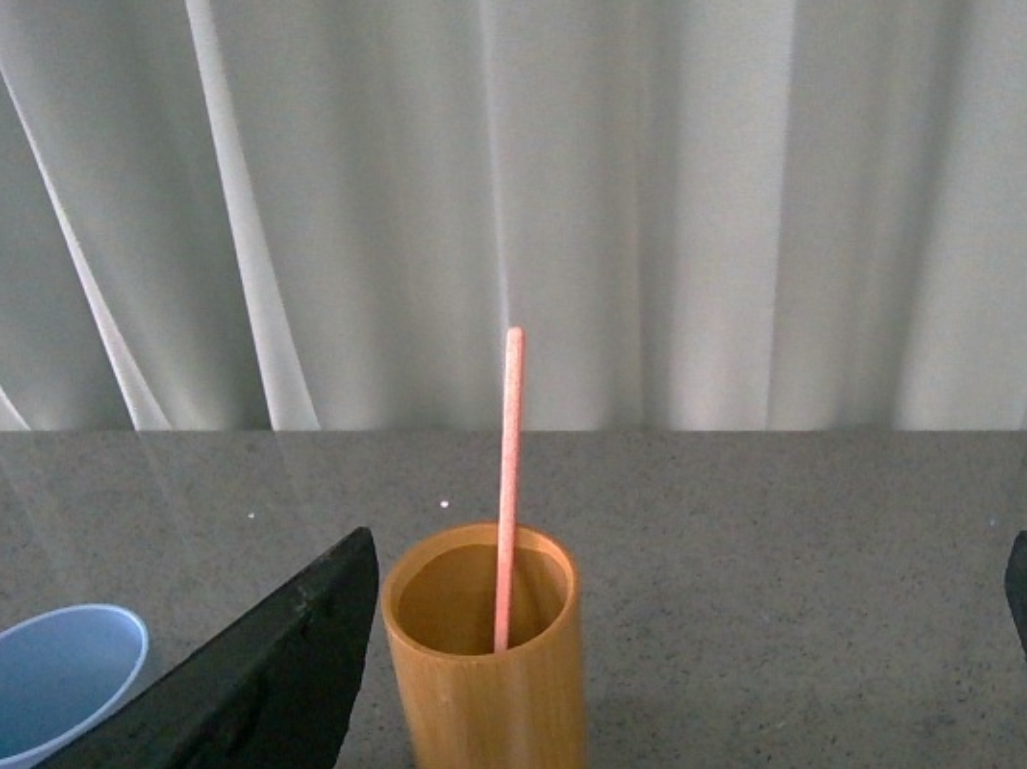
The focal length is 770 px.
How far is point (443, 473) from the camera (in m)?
0.601
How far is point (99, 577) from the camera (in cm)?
50.8
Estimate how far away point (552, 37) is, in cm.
49.8
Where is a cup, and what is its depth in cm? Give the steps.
Location: (495, 719)
Edges: (397, 680), (581, 674)
Size in pixels = √((581 - 397)² + (680 - 674)²) = 184 px
True size ≈ 7.5 cm
Distance from the camera = focal length × true size / size in pixels = 770 × 7.5 / 184 = 31.4 cm
